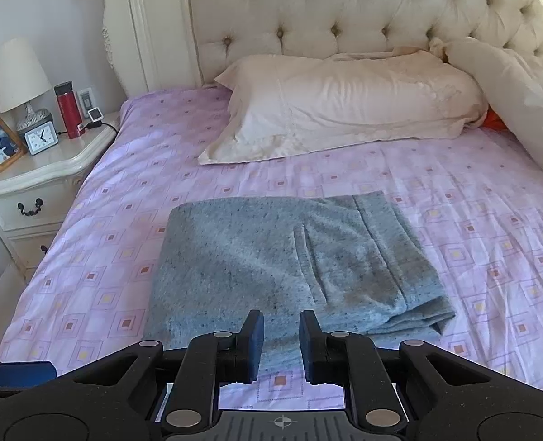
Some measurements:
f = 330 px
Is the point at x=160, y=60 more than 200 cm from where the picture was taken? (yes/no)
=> no
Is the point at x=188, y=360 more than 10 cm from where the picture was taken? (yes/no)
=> no
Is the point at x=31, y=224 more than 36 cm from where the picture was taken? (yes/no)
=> yes
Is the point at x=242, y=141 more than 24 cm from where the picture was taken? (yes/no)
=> yes
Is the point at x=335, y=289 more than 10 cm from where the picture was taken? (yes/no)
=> yes
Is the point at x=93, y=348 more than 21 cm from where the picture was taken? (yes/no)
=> yes
